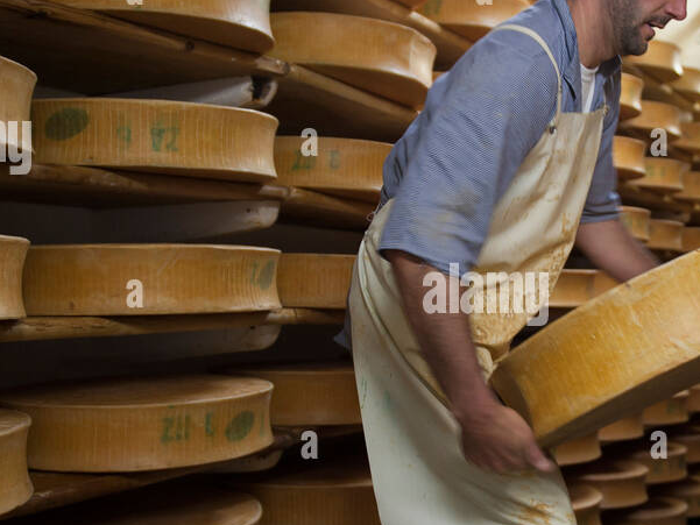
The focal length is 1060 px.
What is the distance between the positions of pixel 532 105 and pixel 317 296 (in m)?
1.07

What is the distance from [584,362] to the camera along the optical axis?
1424 mm

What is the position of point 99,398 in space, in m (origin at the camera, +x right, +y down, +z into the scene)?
(-0.47, 0.26, 2.10)

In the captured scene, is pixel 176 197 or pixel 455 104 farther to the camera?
pixel 176 197

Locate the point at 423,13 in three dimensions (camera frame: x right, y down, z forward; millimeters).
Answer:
(219, -719, 3146)

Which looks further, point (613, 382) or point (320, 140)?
point (320, 140)

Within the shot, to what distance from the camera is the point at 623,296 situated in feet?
4.54

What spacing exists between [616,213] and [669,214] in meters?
3.25

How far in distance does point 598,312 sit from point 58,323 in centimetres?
101

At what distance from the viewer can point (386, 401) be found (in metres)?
1.74

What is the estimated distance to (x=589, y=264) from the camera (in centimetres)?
444

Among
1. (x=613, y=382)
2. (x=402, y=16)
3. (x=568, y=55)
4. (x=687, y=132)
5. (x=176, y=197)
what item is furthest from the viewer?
(x=687, y=132)

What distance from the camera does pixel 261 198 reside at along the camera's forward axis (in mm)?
2389

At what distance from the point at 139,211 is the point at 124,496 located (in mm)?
683

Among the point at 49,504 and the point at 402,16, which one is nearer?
the point at 49,504

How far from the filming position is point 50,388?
2.26 metres

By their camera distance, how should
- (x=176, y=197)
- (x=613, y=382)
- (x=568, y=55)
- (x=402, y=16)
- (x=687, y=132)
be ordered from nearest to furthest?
1. (x=613, y=382)
2. (x=568, y=55)
3. (x=176, y=197)
4. (x=402, y=16)
5. (x=687, y=132)

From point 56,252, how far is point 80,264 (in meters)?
0.05

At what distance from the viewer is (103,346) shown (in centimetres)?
267

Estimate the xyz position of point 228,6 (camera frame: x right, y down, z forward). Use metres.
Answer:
(-0.23, -0.50, 2.18)

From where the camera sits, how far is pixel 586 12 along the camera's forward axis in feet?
5.67

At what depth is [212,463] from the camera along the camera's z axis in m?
2.16

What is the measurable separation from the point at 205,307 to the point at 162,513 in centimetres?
48
